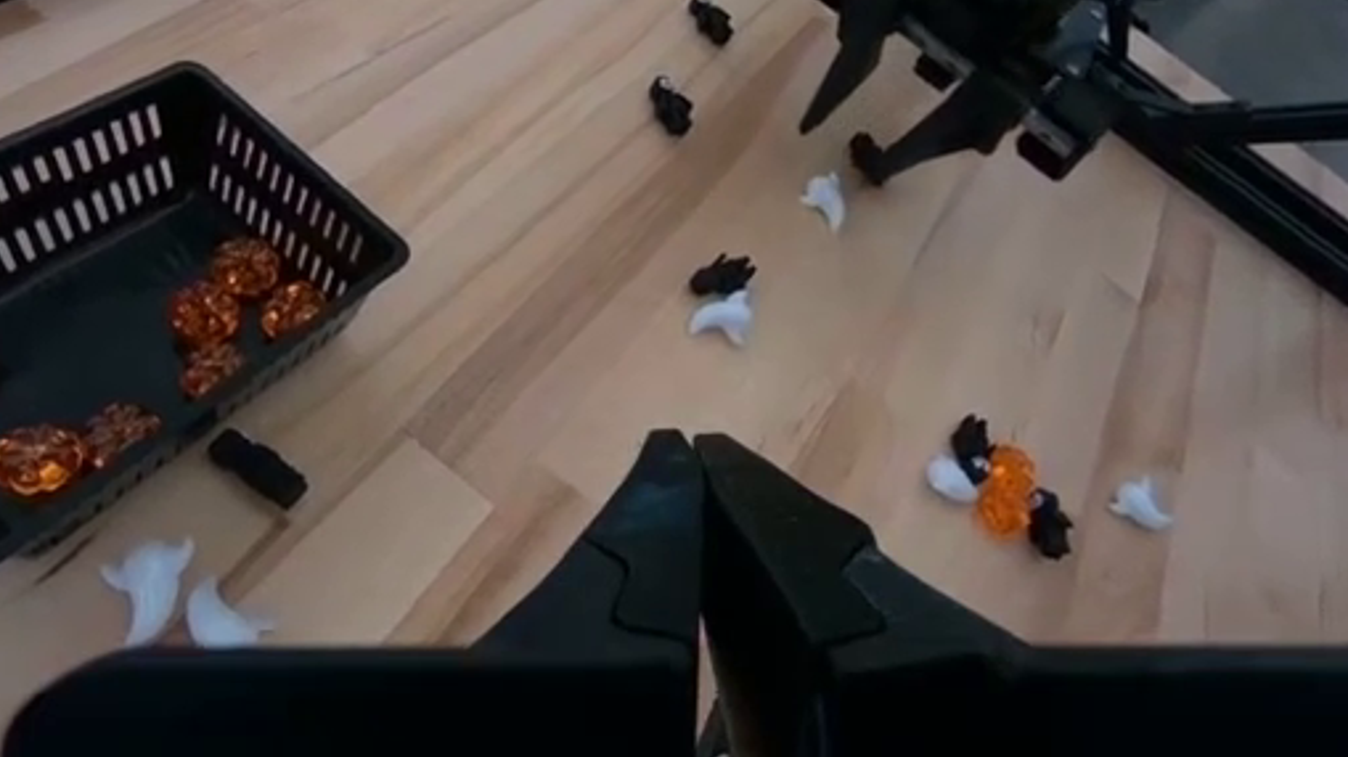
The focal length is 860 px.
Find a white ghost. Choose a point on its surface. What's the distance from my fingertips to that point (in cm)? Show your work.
Where the fingertips would meet: at (713, 480), depth ~ 11.0 cm
White ghost: at (146, 573), depth ~ 26.0 cm
Forward = object depth - fingertip depth = 26.0 - 11.0 = 15.0 cm
Right of the fingertips ~ -15.9 cm
Down from the fingertips ~ 5.5 cm
Distance = sqrt(forward**2 + right**2 + down**2) = sqrt(15.0**2 + (-15.9)**2 + 5.5**2) = 22.5 cm
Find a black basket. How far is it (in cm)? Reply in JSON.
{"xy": [54, 231], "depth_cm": 29.6}
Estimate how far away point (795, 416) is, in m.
0.390
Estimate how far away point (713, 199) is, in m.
0.445
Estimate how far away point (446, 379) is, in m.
0.338
